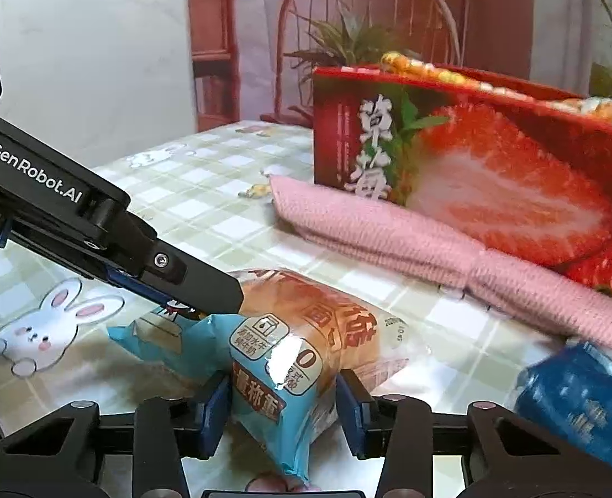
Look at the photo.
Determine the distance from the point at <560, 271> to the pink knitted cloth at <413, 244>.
11.2 cm.
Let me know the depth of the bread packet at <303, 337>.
13.1 cm.
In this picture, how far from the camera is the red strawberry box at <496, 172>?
26.4 cm.
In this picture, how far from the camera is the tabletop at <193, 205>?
41.2 cm.
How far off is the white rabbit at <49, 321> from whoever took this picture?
25.0 cm.
